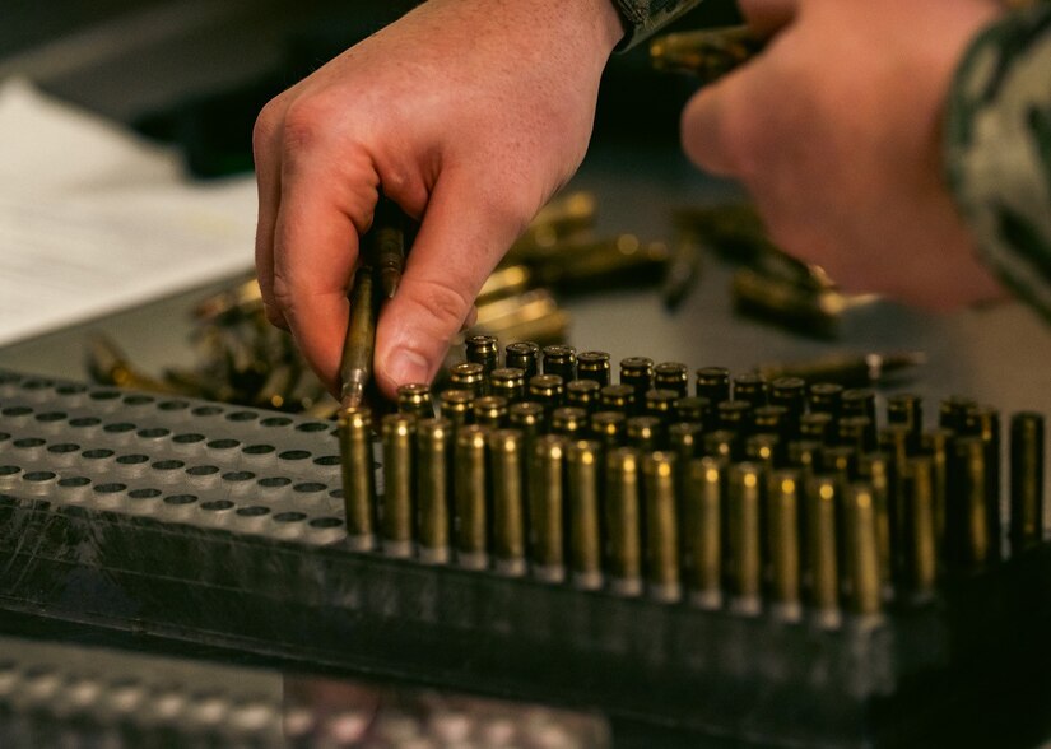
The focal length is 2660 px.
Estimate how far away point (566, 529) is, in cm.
77.4
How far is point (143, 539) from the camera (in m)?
0.817
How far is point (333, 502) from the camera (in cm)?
82.4
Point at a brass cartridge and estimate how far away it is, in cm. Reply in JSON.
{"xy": [585, 512], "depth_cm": 76.6}
